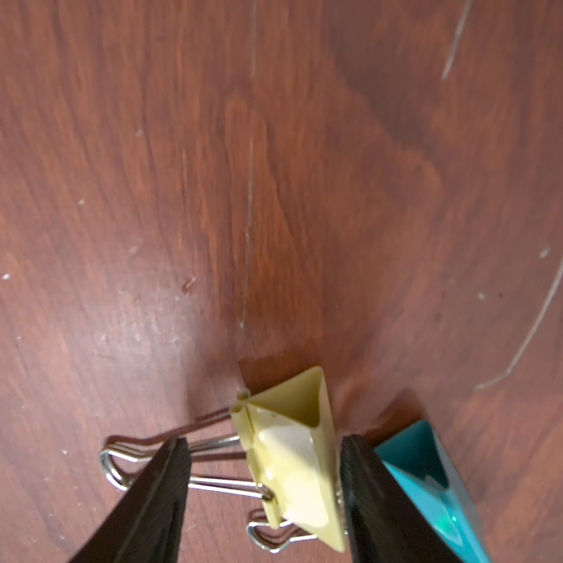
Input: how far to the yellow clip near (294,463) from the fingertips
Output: 0.011 m away.
